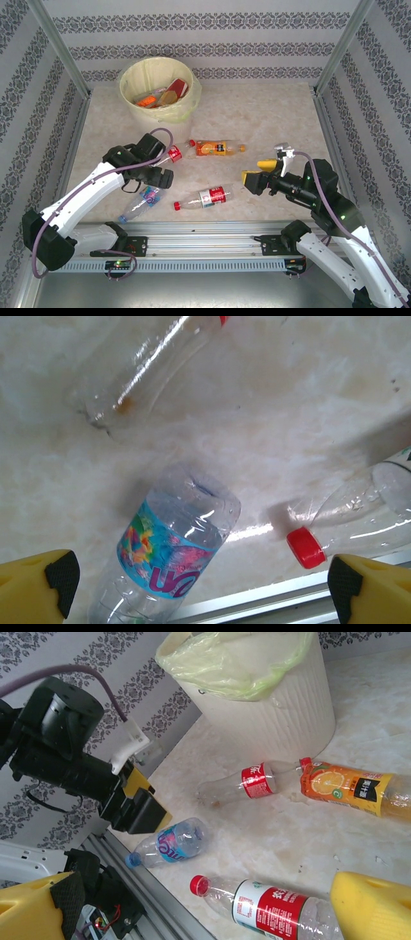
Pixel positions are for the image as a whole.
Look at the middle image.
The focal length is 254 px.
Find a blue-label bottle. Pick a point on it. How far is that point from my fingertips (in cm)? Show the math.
Where the fingertips would meet: pixel (203, 564), depth ≈ 9.4 cm
Blue-label bottle: pixel (170, 554), depth ≈ 16.7 cm
Ahead = object depth − fingertip depth = 16.7 − 9.4 = 7.3 cm
Right of the fingertips ≈ -2.1 cm
Down from the fingertips ≈ 2.0 cm
Distance = √(ahead² + right² + down²) = √(7.3² + (-2.1)² + 2.0²) = 7.9 cm
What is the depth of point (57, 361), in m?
0.217
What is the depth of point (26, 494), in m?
0.235
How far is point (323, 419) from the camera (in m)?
0.226
